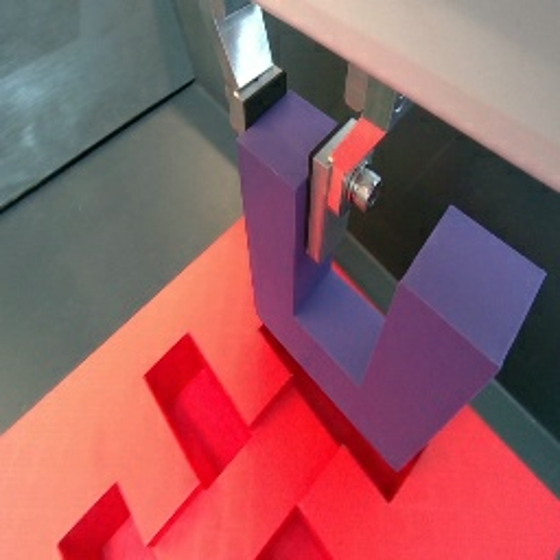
(1) depth of the surface at (436, 407)
Solution: 12.0 cm
(2) Distance of the surface at (412, 423) from camera < 7 cm? Write 1 for yes and 0 for no.
Solution: 0
(3) Check whether the distance from the camera to the block at (362, 318) is below 40 cm. Write 1 for yes and 0 for no.
Solution: 1
(4) depth check: the surface at (95, 55) vs the surface at (442, 512), which is farther
Solution: the surface at (95, 55)
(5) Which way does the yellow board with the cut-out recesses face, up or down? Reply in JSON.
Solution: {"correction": "The board with the recesses is red, not yellow.", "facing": "up"}
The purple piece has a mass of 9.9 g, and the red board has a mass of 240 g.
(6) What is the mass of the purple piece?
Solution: 9.9 g
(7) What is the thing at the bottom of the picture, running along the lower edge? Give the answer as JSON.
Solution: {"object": "a red board with recessed shapes cut into it"}
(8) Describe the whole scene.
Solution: A gripper with metal fingers is holding one arm of a purple U-shaped piece. Below it is a red board with angular recesses cut into it. The surroundings are mostly dark grey, with a pale, smooth surface across the upper right.
